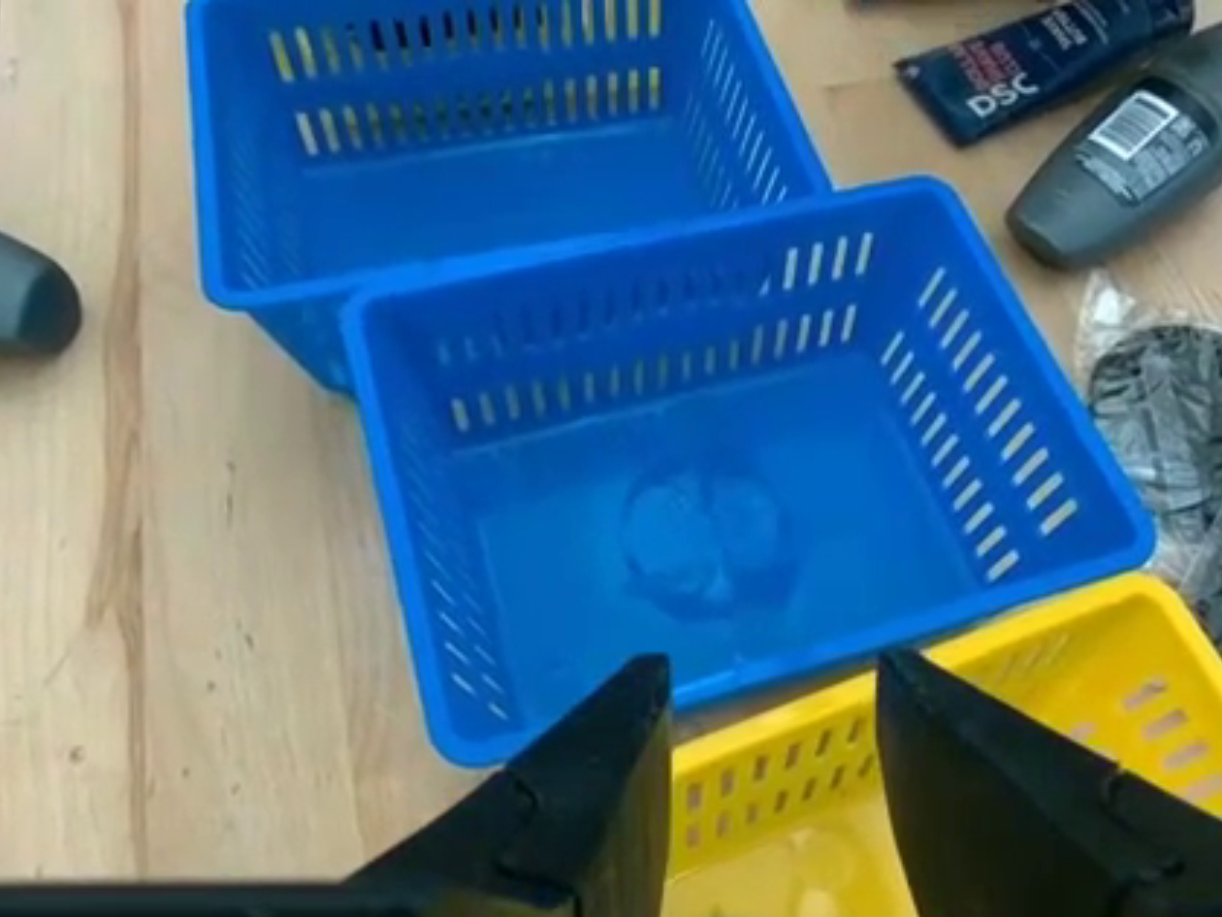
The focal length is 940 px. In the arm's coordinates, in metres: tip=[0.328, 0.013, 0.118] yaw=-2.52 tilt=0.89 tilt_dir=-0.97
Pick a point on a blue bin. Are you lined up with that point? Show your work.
Blue bin: at (743, 461)
Spot straight below the gripper: (718, 877)
Offset right in the picture ≈ 0.008 m
Offset up in the picture ≈ 0.110 m
Picture right, in the arm's axes = (cos(yaw), sin(yaw)) = (cos(-2.52), sin(-2.52)) = (-0.813, -0.582)
Picture up, in the arm's axes = (-sin(yaw), cos(yaw)) = (0.582, -0.813)
Move = offset right × picture right + offset up × picture up = 0.008 × (-0.813, -0.582) + 0.110 × (0.582, -0.813) = (0.058, -0.094) m
New position = tip + move = (0.328, 0.013) + (0.058, -0.094) = (0.386, -0.081) m
Distance to move = √(0.058² + (-0.094)²) = 0.110 m
Lined up (within 0.02 m)? 0.110 ≥ 0.02, so no
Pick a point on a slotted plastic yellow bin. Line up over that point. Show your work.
Slotted plastic yellow bin: at (1098, 659)
Spot straight below the gripper: (718, 877)
Offset right in the picture ≈ 0.081 m
Offset up in the picture ≈ 0.039 m
Picture right, in the arm's axes = (cos(yaw), sin(yaw)) = (cos(-2.52), sin(-2.52)) = (-0.813, -0.582)
Picture up, in the arm's axes = (-sin(yaw), cos(yaw)) = (0.582, -0.813)
Move = offset right × picture right + offset up × picture up = 0.081 × (-0.813, -0.582) + 0.039 × (0.582, -0.813) = (-0.043, -0.079) m
New position = tip + move = (0.328, 0.013) + (-0.043, -0.079) = (0.285, -0.066) m
Distance to move = √((-0.043)² + (-0.079)²) = 0.090 m
Lined up before the move (within 0.02 m)? 0.090 ≥ 0.02, so no
